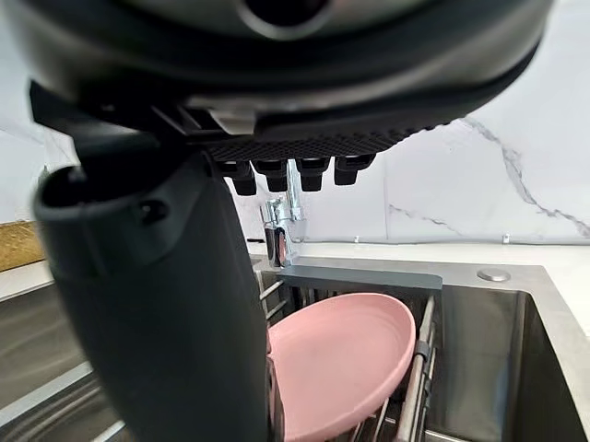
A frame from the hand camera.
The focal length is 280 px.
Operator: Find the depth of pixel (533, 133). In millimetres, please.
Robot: 329
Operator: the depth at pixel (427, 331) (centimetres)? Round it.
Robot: 25
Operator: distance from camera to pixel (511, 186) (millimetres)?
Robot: 353
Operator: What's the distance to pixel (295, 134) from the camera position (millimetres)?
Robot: 60
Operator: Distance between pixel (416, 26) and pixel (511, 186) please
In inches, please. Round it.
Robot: 16
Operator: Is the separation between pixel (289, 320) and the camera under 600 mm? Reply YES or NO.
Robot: YES
